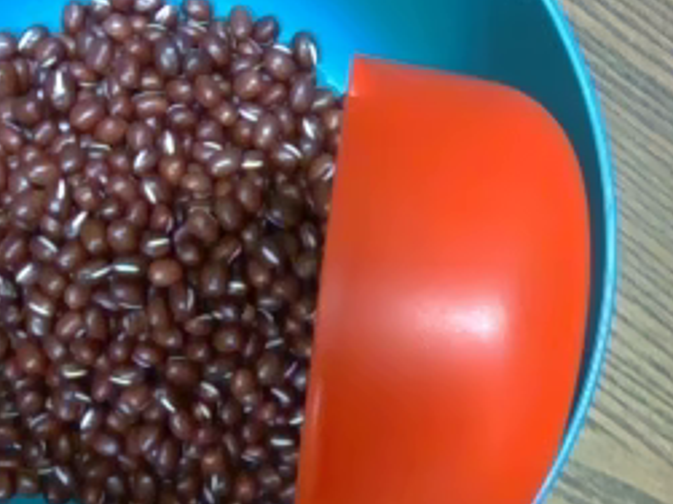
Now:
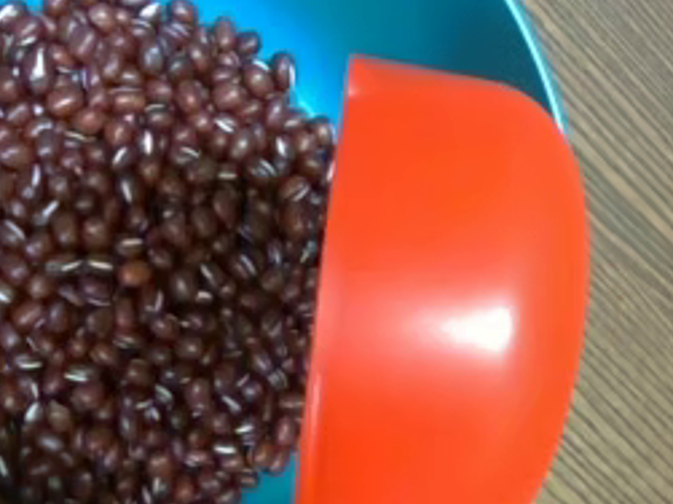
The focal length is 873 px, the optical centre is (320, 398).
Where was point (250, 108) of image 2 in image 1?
[274, 93]
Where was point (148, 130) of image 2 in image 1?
[170, 130]
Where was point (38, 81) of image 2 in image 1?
[60, 99]
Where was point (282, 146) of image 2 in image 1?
[310, 126]
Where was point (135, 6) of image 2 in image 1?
[149, 11]
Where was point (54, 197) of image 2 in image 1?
[82, 207]
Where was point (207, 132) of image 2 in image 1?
[231, 124]
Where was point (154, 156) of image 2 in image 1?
[176, 155]
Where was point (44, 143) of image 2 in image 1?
[67, 157]
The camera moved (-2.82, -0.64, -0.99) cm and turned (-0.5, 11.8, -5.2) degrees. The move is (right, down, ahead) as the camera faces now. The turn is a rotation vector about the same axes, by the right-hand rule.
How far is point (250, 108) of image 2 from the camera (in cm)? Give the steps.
In image 1: (274, 93)
Lens distortion: small
Without the rotation = (274, 93) rotated by (0.5, -11.8, 5.2) degrees = (119, 64)
Parallax in x = 119 - 250 = -131 px
Pixels from centre = 119 - 320 = -201 px
Depth = (focal length × move right - pixels from centre × move ahead) / parallax = (873 × (-2.82) - (-201) × (-0.99)) / (-131) = (-2461.86 - 198.99) / (-131) = -2660.85 / (-131) = 20.3 cm
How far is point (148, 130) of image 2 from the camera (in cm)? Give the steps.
In image 1: (170, 130)
Lens distortion: small
Without the rotation = (170, 130) rotated by (0.5, -11.8, 5.2) degrees = (2, 84)
Parallax in x = 2 - 148 = -146 px
Pixels from centre = 2 - 320 = -318 px
Depth = (focal length × move right - pixels from centre × move ahead) / parallax = (873 × (-2.82) - (-318) × (-0.99)) / (-146) = (-2461.86 - 314.82) / (-146) = -2776.68 / (-146) = 19.0 cm
